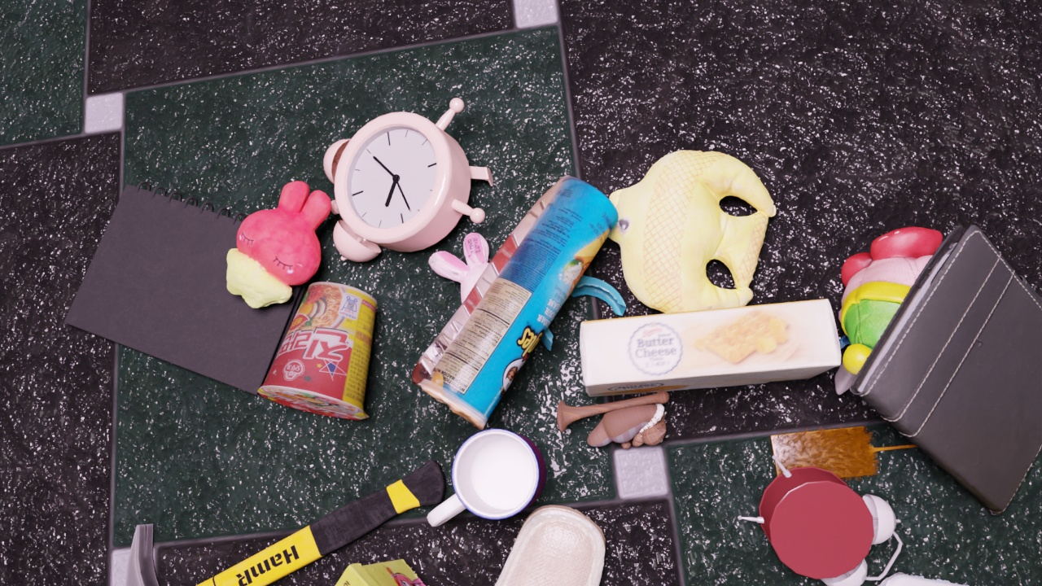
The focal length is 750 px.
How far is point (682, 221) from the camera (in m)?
0.670
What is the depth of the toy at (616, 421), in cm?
68.1
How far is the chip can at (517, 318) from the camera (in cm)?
66.0
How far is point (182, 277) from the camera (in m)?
0.767
